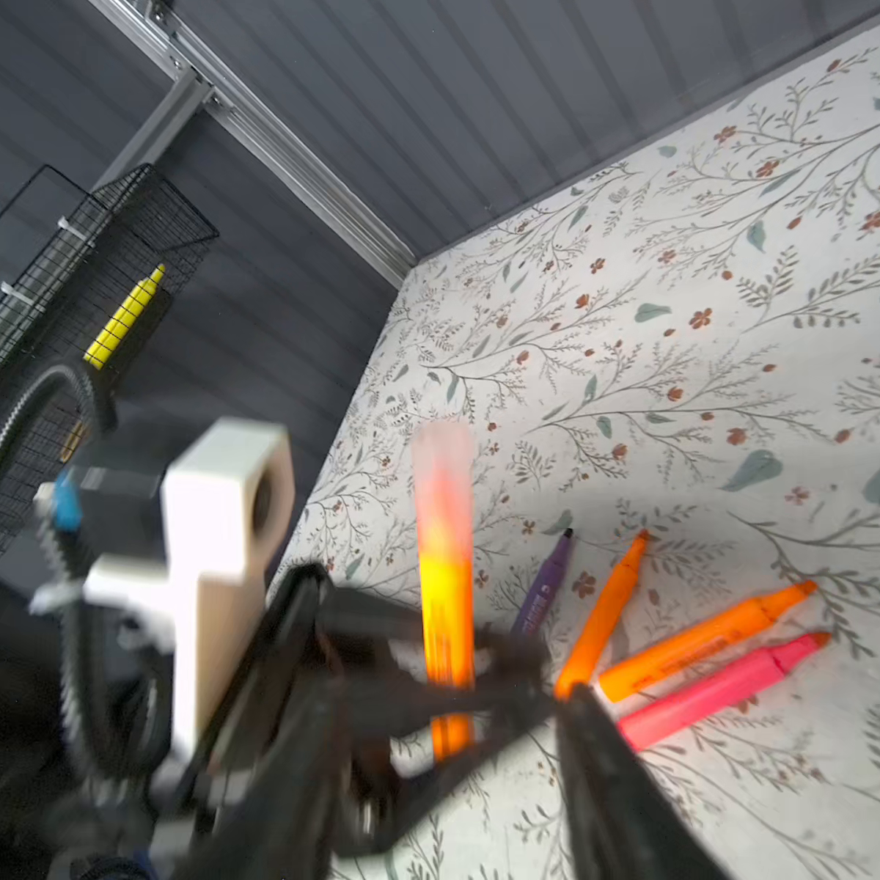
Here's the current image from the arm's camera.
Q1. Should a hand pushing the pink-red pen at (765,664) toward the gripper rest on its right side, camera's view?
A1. yes

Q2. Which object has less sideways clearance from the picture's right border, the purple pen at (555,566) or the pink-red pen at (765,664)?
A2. the pink-red pen

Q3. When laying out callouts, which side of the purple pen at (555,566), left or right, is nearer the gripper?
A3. left

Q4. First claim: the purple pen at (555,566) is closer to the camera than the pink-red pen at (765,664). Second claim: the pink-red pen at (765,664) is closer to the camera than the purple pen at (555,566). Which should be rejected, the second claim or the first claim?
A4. the first claim

